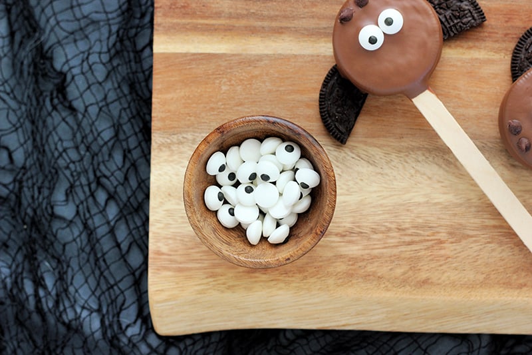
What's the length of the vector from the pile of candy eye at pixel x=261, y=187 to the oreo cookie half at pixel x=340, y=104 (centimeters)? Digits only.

5.7

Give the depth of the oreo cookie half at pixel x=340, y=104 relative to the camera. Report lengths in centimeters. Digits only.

40.5

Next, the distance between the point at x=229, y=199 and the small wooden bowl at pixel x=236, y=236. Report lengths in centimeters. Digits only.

1.7

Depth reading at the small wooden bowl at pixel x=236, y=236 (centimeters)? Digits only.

39.5

